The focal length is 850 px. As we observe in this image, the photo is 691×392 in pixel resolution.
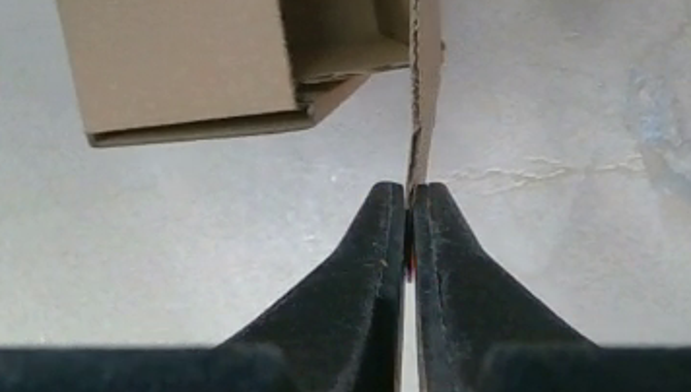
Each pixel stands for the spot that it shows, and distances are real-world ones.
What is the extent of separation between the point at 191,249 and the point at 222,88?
128 millimetres

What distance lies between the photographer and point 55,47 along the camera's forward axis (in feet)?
0.916

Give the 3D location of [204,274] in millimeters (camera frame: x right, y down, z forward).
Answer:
(-46, 26, 292)

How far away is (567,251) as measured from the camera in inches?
10.40

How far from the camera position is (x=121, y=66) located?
0.577 ft

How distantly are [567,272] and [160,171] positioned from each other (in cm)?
13.6

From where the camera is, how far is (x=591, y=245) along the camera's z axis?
0.262m

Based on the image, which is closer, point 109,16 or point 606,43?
point 109,16

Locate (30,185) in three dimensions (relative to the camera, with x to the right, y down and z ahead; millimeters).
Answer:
(-106, -4, 296)

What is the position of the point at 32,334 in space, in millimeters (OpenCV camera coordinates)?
(-110, 48, 314)

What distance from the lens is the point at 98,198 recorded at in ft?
0.959

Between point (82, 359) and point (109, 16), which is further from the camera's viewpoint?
point (109, 16)

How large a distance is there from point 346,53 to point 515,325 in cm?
11.2

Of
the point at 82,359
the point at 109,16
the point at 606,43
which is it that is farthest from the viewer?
the point at 606,43

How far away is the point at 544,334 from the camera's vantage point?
0.269ft

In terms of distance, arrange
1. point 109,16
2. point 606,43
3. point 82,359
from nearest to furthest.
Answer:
point 82,359, point 109,16, point 606,43

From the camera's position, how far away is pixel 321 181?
0.899 feet

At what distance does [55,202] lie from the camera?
29.6 cm

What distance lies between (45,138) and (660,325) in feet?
0.689

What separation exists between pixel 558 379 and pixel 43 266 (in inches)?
11.55

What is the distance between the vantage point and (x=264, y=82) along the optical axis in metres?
0.169
